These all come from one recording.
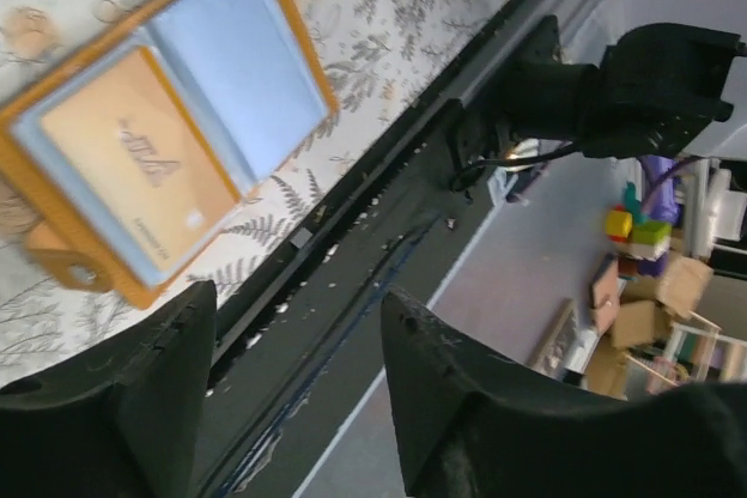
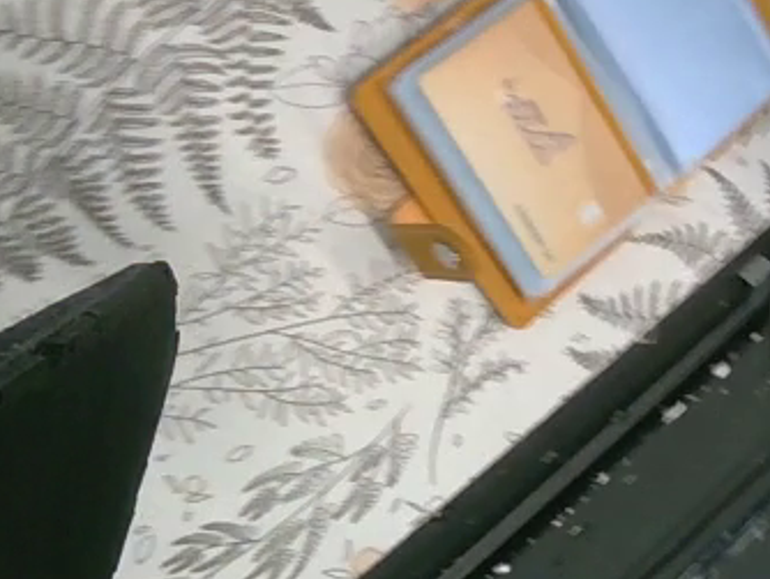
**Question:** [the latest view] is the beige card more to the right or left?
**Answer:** right

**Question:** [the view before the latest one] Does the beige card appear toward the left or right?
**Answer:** left

